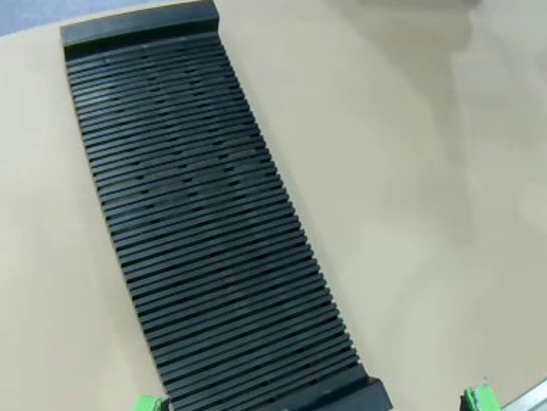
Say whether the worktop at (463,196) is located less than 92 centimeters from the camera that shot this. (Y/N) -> Y
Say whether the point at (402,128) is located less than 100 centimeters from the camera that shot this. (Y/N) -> Y
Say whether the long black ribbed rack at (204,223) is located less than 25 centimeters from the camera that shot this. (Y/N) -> N
